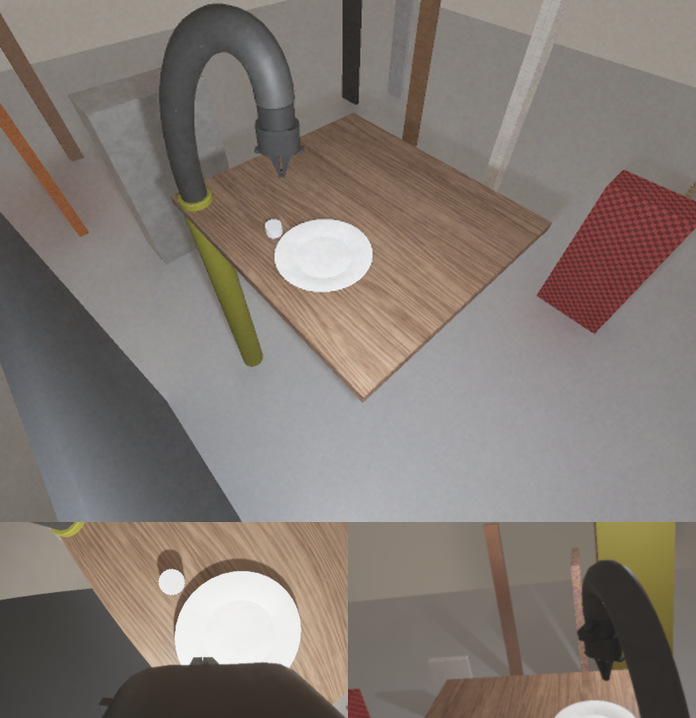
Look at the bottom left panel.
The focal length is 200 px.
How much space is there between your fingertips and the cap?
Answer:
Something like 20.1 centimetres.
